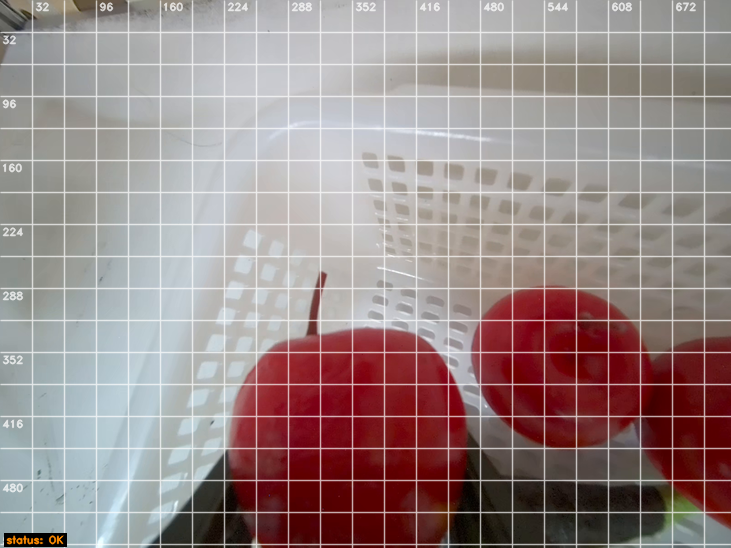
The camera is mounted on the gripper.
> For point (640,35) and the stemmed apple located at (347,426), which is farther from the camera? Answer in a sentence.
The more distant is point (640,35).
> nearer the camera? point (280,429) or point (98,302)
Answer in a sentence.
Point (280,429) is nearer.
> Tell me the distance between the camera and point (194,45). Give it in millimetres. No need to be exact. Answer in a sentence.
The depth is 288 mm.
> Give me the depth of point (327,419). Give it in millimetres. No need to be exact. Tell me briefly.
Roughly 63 mm.
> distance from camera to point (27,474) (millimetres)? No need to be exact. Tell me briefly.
Around 257 mm.
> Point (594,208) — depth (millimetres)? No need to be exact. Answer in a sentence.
It's roughly 100 mm from the lens.
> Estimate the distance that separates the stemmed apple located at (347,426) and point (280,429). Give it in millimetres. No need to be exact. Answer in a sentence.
My estimate is 14 mm.
